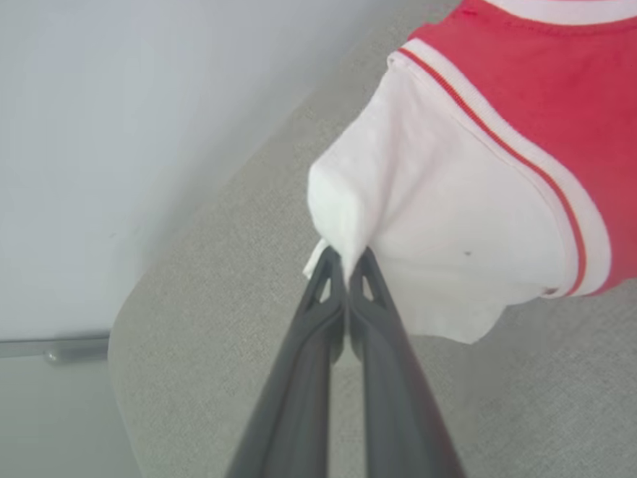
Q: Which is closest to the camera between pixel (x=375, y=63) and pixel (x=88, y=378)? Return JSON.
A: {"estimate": "pixel (x=375, y=63)"}
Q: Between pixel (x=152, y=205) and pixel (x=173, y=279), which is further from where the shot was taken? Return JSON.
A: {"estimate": "pixel (x=152, y=205)"}
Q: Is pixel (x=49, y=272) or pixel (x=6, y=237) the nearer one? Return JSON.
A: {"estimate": "pixel (x=6, y=237)"}
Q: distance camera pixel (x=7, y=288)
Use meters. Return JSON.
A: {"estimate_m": 0.596}
